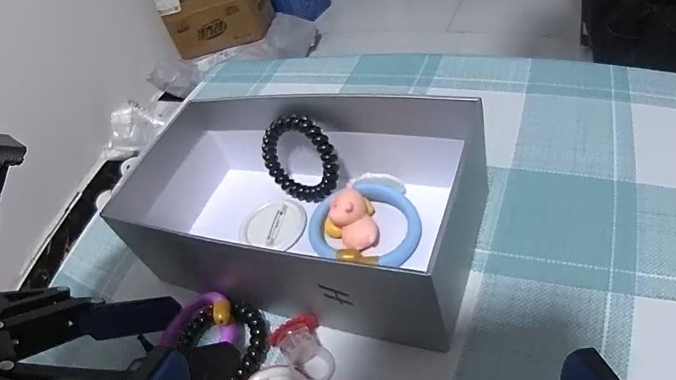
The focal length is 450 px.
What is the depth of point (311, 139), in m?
0.237
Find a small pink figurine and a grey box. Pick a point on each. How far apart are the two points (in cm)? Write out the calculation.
Small pink figurine: pixel (348, 219), depth ≈ 22.8 cm
Grey box: pixel (178, 209), depth ≈ 26.3 cm
Offset in the image plane ≈ 11.1 cm
Depth offset = 26.3 - 22.8 = 3.5 cm
Total distance = √(offset in the image plane² + depth offset²) = √(11.1² + 3.5²) = 11.6 cm
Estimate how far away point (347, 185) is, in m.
0.246
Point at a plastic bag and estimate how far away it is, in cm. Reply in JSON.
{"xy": [291, 36], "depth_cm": 116.2}
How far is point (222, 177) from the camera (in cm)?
29.7
